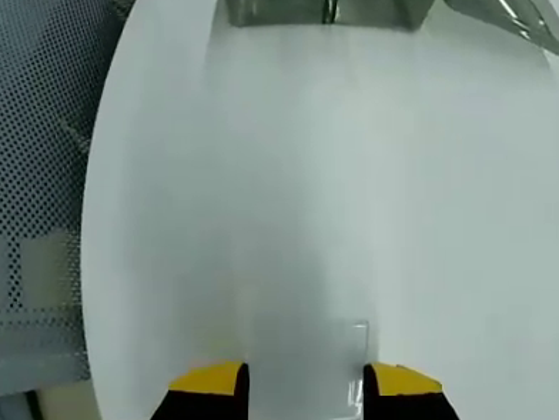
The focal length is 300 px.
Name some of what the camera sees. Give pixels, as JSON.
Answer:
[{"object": "short clear divider", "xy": [344, 366]}]

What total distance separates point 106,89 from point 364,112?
148 mm

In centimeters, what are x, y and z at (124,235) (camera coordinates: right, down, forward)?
(-7.5, 1.1, 13.1)

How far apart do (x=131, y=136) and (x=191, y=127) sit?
3.5cm

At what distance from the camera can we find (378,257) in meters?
0.121

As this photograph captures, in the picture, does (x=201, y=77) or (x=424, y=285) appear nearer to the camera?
(x=424, y=285)

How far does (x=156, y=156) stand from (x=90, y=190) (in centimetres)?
4.3

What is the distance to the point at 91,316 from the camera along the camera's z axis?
12.4 cm

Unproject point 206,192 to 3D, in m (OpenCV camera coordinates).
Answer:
(-0.033, -0.008, 0.132)

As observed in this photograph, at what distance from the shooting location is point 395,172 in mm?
128

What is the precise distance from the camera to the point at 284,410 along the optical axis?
110 millimetres

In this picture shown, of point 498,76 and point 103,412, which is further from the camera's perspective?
point 498,76

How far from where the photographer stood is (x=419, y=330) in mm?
113

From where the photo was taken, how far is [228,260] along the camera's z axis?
0.125 metres

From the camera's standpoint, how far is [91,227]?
13.3 cm

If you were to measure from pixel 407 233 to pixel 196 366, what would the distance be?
0.361 ft

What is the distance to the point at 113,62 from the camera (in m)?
0.155

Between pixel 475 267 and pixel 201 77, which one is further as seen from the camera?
pixel 201 77
